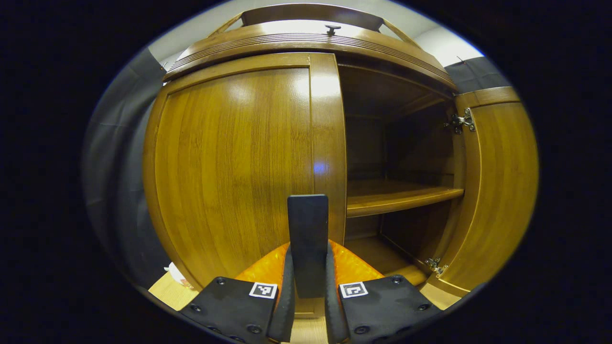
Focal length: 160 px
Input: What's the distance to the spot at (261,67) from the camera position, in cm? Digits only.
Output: 13.8
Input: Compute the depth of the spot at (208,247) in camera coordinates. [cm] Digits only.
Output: 15.0
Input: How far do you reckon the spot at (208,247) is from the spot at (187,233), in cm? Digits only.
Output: 3.7
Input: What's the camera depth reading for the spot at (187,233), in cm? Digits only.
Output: 14.5
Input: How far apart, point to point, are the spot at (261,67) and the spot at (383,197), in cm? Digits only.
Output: 27.0
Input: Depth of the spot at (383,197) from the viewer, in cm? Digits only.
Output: 21.7
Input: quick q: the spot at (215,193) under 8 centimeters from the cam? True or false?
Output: False
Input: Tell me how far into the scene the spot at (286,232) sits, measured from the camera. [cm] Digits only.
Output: 15.8
